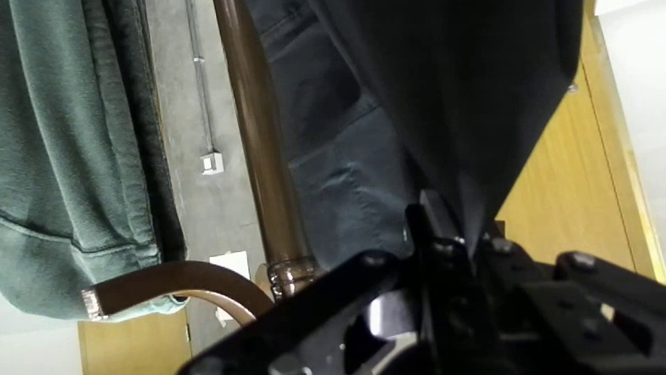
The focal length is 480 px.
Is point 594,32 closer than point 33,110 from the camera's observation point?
No

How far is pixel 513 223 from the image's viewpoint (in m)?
2.157

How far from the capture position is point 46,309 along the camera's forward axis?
368mm

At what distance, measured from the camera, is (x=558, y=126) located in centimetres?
207.0

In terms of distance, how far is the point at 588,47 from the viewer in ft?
6.581

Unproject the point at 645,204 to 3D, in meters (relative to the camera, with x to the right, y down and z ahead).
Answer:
(1.285, 0.067, 1.932)

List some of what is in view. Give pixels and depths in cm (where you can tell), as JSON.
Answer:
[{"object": "curved hook", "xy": [189, 280], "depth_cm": 29.4}, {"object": "black fabric", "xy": [463, 53]}]

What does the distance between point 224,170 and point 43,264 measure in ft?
6.431

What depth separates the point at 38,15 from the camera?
1.138 feet

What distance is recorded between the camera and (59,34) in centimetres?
34.8

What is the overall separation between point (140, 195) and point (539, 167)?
2044mm

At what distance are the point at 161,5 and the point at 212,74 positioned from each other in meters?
0.517

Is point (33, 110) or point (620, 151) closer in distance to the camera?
point (33, 110)

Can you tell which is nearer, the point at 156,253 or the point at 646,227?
the point at 156,253

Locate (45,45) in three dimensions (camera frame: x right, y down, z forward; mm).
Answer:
(-205, -102, 348)

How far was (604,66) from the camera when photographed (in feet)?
6.496

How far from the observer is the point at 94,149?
1.165 feet

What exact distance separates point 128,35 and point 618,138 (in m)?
2.081
